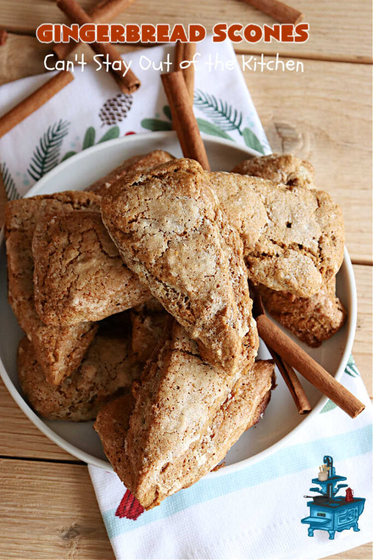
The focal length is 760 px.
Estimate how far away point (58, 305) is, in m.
0.40
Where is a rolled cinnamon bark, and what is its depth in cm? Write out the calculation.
Pixel: (307, 367)
Endpoints: (256, 320), (359, 414)
Span in pixels = sqrt((359 - 256)**2 + (414 - 320)**2) = 139 px
Real span ~ 8.0 cm
Distance from the camera = focal length * real span / span in pixels = 760 * 8.0 / 139 = 43.7 cm
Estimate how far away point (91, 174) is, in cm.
47.7
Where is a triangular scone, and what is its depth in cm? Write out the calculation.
Pixel: (185, 255)
Endpoints: (140, 172), (252, 360)
Span in pixels = sqrt((252 - 140)**2 + (360 - 172)**2) = 219 px
Real span ~ 11.0 cm
Distance from the camera = focal length * real span / span in pixels = 760 * 11.0 / 219 = 38.2 cm
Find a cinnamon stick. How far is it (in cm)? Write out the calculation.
Pixel: (281, 363)
Endpoints: (249, 282), (306, 413)
Span in pixels = sqrt((306 - 249)**2 + (413 - 282)**2) = 143 px
Real span ~ 8.3 cm
Distance from the camera = focal length * real span / span in pixels = 760 * 8.3 / 143 = 44.1 cm
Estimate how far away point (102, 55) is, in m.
0.49
